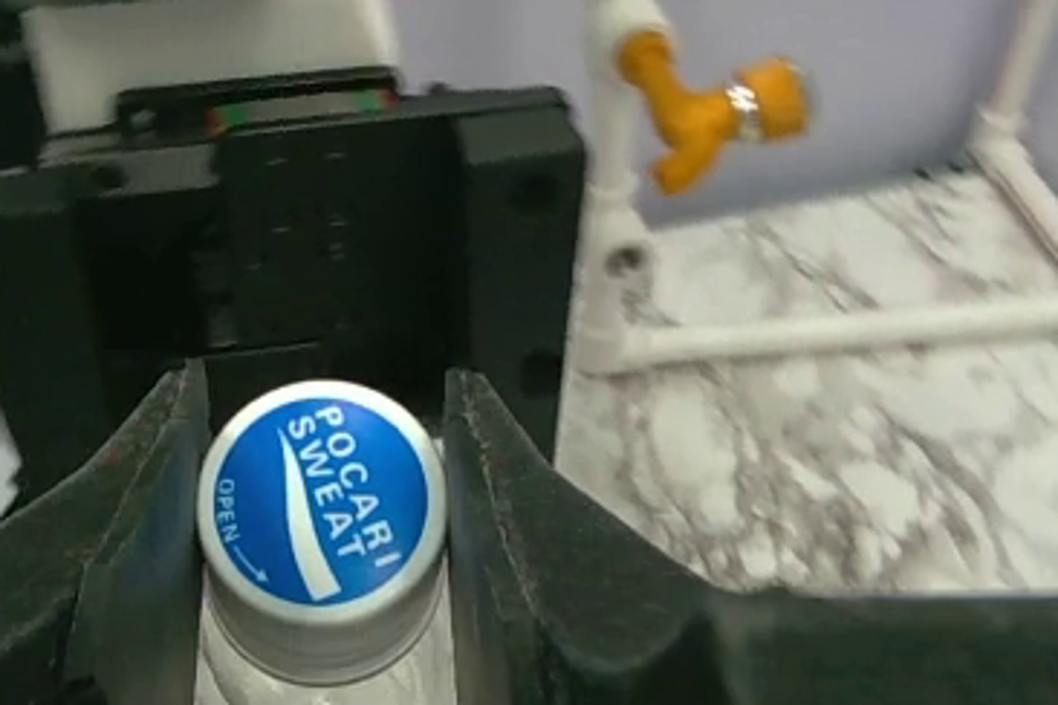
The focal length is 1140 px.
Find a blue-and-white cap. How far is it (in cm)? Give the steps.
Location: (322, 512)
Edges: (322, 382), (322, 683)
Size in the image = 683 - 382 = 301 px
Real size ≈ 3.4 cm
Depth = focal length * real size / size in the image = 1140 * 3.4 / 301 = 12.9 cm
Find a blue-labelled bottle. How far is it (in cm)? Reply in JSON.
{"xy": [339, 631], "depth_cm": 12.3}
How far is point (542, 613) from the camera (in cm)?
7.1
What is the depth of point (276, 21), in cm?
18.8
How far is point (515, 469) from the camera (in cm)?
10.5
